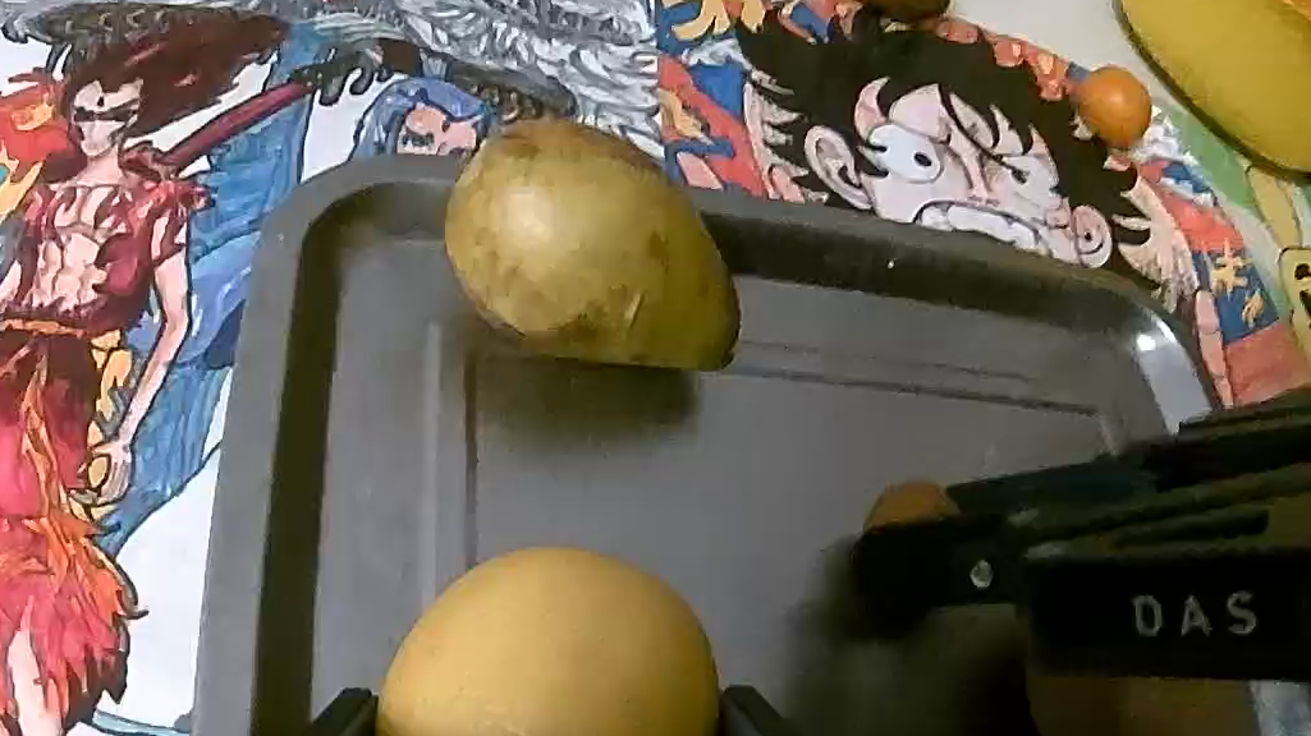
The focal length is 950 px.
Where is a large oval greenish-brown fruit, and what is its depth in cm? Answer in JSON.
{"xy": [582, 245], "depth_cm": 20.0}
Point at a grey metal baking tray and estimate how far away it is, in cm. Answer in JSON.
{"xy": [270, 488], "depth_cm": 19.1}
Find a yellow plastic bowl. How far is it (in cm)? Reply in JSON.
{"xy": [1229, 41], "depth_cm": 33.7}
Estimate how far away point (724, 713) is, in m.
0.141
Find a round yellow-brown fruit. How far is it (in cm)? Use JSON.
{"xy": [548, 720], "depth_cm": 13.0}
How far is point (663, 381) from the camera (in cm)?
24.3
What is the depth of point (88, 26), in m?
0.246
